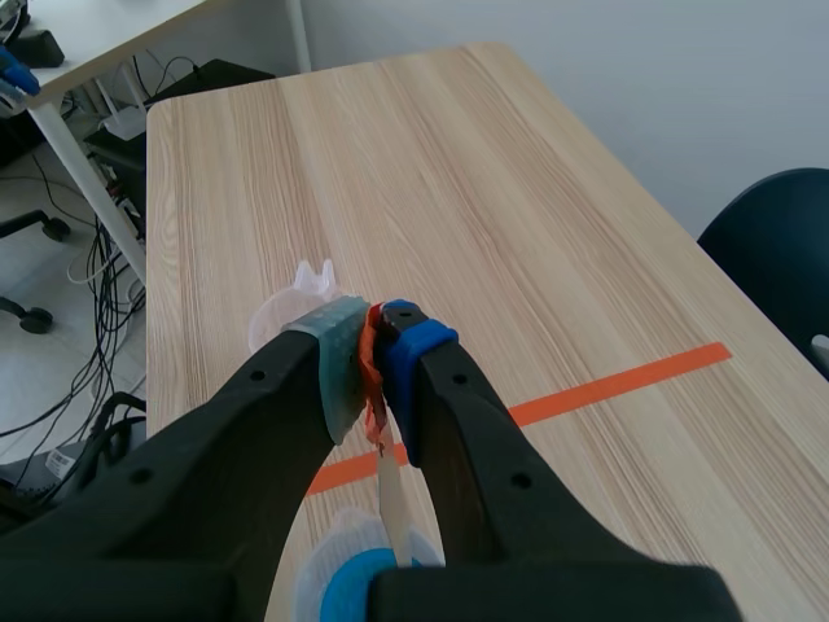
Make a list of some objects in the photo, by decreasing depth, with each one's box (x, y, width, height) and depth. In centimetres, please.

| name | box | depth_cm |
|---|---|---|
| white desk | [28, 0, 192, 282] | 89.9 |
| dark blue chair | [698, 168, 131, 212] | 57.0 |
| orange tape strip | [307, 342, 425, 153] | 42.3 |

